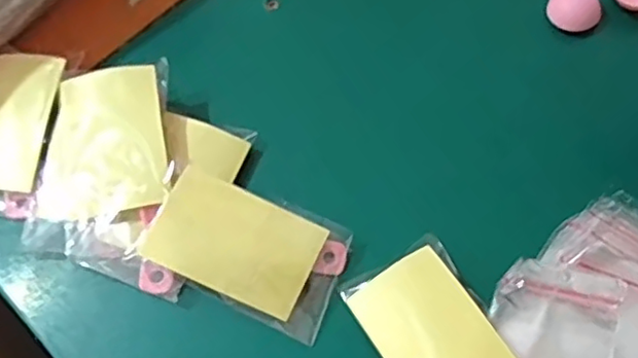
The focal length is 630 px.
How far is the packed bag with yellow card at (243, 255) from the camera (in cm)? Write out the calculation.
Opposite edges: (158, 209), (330, 294)
True span ≈ 11.3 cm
Span in pixels = √((330 - 158)² + (294 - 209)²) = 192 px
Depth = focal length · true span / span in pixels = 630 · 11.3 / 192 = 37.1 cm
